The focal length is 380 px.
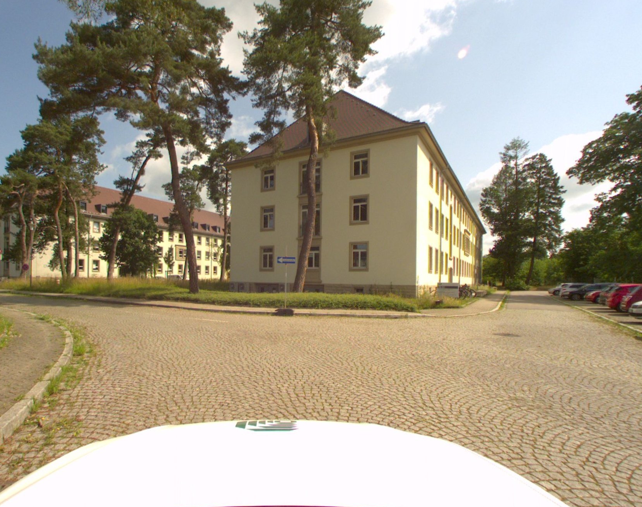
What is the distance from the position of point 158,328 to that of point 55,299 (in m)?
16.2

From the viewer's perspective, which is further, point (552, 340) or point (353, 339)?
point (552, 340)

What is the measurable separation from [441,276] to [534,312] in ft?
55.1

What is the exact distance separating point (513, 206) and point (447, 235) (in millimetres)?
42536

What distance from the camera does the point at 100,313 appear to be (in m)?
13.8

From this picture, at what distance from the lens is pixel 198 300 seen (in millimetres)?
19130

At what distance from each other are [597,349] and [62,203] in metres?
47.3

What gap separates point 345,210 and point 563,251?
246 feet

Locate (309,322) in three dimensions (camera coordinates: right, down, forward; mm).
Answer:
(-471, 2375, 12992)

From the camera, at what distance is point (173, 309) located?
1657 cm

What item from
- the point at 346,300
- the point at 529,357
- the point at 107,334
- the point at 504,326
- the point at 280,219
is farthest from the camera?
the point at 280,219

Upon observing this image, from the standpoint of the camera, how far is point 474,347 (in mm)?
8889

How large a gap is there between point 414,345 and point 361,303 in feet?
31.8

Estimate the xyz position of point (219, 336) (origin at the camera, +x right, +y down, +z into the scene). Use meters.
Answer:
(-2.66, 2.12, 9.36)

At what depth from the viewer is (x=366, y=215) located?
3603 cm

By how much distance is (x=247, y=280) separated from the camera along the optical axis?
33793 millimetres

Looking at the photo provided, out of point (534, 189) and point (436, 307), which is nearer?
point (436, 307)

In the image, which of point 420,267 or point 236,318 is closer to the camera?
point 236,318

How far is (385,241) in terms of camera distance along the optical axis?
94.4 feet

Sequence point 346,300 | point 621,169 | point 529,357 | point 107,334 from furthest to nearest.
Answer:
point 621,169
point 346,300
point 107,334
point 529,357

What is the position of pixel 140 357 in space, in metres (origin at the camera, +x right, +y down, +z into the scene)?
(-3.39, 1.92, 6.50)

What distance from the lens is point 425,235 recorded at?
30308 millimetres

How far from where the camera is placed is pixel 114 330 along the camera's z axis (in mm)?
9697
